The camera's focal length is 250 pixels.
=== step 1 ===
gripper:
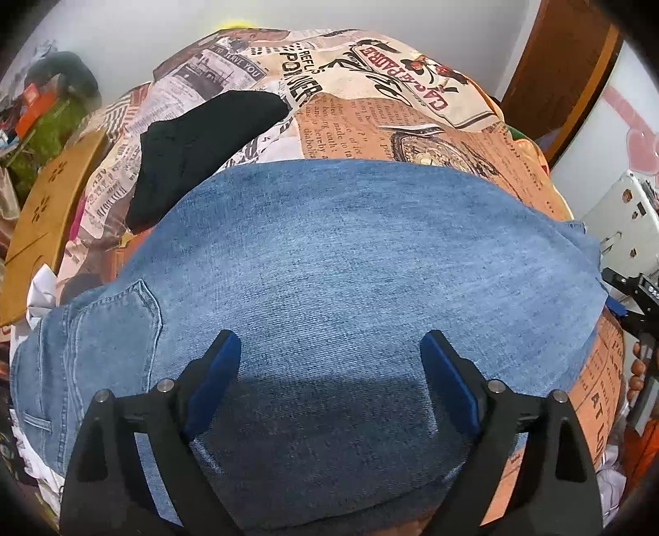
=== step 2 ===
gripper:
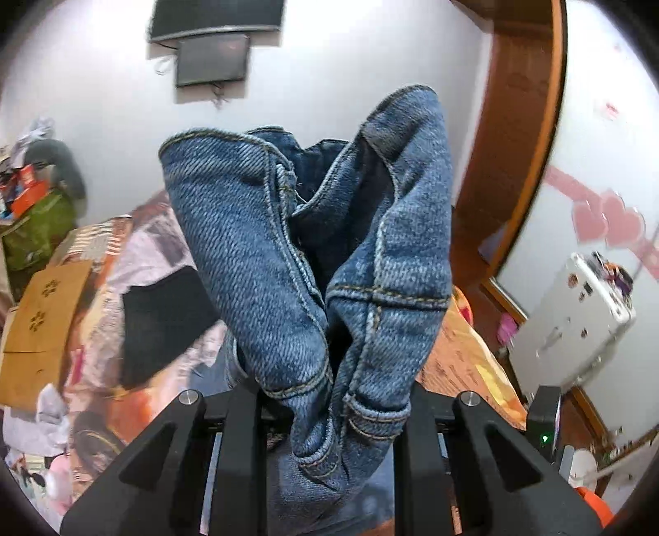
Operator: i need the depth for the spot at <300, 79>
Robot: 118.0 cm
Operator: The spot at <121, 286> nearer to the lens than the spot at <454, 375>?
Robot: no
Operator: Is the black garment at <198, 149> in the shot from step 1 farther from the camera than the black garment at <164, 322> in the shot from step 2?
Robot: no
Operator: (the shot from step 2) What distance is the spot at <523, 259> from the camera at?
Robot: 107.5 cm
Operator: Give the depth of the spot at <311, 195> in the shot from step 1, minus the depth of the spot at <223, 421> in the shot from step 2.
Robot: 10.2 cm
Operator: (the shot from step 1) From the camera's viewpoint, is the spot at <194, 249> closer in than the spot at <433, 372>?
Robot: no
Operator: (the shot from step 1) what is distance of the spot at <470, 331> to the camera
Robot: 11.5 cm
